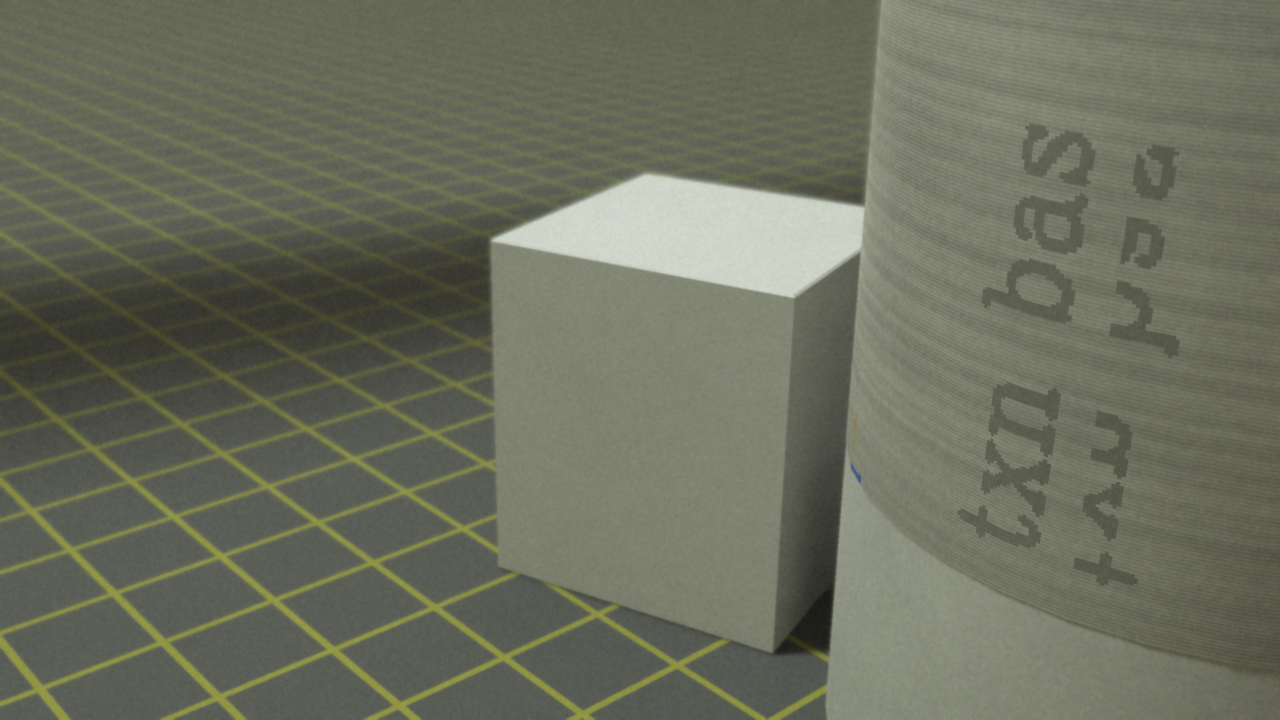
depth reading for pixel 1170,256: 0.120 meters
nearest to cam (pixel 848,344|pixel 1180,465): pixel 1180,465
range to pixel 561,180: 0.456 meters
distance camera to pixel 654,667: 0.196 meters
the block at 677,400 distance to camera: 0.193 meters
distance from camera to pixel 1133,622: 0.132 meters
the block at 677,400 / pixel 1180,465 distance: 0.082 meters
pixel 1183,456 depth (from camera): 0.124 meters
